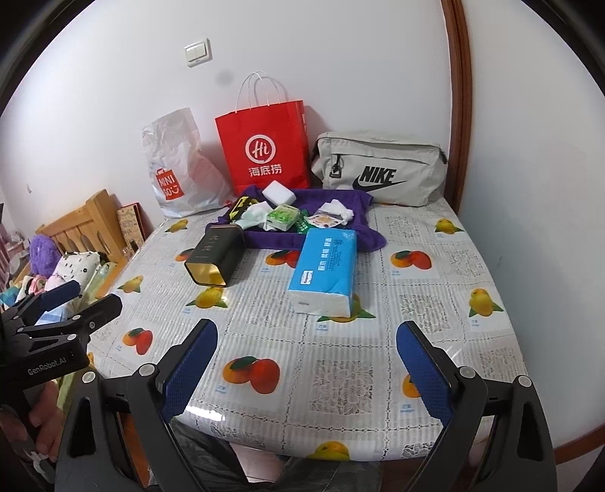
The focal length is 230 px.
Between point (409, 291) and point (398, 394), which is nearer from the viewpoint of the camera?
point (398, 394)

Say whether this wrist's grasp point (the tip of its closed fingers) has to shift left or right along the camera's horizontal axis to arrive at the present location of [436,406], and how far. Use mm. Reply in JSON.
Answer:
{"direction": "right", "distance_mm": 47}

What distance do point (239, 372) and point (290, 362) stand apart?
0.074 metres

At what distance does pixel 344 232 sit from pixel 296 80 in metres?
0.507

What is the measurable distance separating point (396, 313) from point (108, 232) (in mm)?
1204

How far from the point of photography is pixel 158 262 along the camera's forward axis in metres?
0.510

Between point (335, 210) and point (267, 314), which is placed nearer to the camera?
point (267, 314)

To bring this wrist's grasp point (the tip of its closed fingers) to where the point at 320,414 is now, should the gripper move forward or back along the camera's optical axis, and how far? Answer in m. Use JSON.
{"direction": "forward", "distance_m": 0.109}

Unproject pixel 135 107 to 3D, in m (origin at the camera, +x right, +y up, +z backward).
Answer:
(-0.655, 0.571, -0.564)

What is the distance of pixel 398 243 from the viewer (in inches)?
18.19

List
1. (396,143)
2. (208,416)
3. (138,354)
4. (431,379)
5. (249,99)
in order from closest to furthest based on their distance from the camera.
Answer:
(431,379) < (208,416) < (138,354) < (396,143) < (249,99)

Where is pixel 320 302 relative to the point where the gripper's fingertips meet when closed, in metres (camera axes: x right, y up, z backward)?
(0.018, -0.028, -0.204)

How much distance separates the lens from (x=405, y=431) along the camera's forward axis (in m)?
0.204

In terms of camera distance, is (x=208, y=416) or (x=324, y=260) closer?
(x=208, y=416)

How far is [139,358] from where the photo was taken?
0.304 metres

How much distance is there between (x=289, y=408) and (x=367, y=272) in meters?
0.266

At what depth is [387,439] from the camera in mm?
201

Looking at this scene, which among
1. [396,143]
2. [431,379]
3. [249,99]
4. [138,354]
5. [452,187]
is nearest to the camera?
[431,379]

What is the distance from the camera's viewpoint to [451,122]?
0.562 meters

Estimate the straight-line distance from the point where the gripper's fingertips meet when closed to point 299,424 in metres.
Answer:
0.194

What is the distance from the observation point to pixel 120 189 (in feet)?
2.606

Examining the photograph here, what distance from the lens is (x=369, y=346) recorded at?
0.304 m

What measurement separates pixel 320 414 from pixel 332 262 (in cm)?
22.0

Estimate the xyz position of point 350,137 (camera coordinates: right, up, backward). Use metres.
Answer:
(0.111, 0.312, -0.541)

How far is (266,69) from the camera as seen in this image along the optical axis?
1.705 feet

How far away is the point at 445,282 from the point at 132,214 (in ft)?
3.824

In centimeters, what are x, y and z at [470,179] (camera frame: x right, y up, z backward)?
(53.0, 25.5, -59.3)
